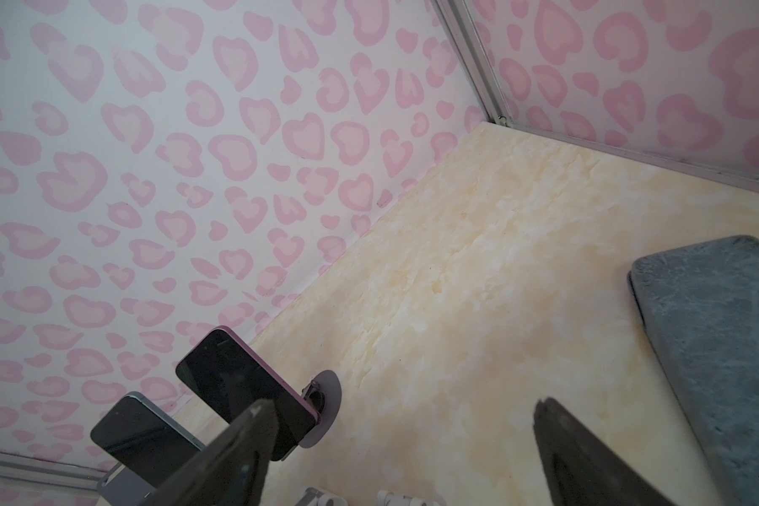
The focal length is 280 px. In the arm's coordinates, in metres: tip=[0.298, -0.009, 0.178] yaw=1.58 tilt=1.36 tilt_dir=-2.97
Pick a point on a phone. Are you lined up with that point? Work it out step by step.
Phone: pixel (223, 371)
Going straight down, the gripper lands at: (555, 497)
Offset right in the image ≈ -0.256 m
Offset up in the image ≈ 0.107 m
Image right, in the arm's axes = (cos(yaw), sin(yaw)) = (cos(1.58), sin(1.58)) = (-0.009, 1.000)
Image up, in the arm's axes = (-sin(yaw), cos(yaw)) = (-1.000, -0.009)
Move = offset right * image right + offset up * image up = -0.256 * (-0.009, 1.000) + 0.107 * (-1.000, -0.009) = (-0.105, -0.257) m
New position = tip + move = (0.298, -0.009) + (-0.105, -0.257) = (0.193, -0.266) m
Length of the move = sqrt((-0.105)^2 + (-0.257)^2) = 0.278 m
Lined up (within 0.02 m)? 0.278 >= 0.02, so no
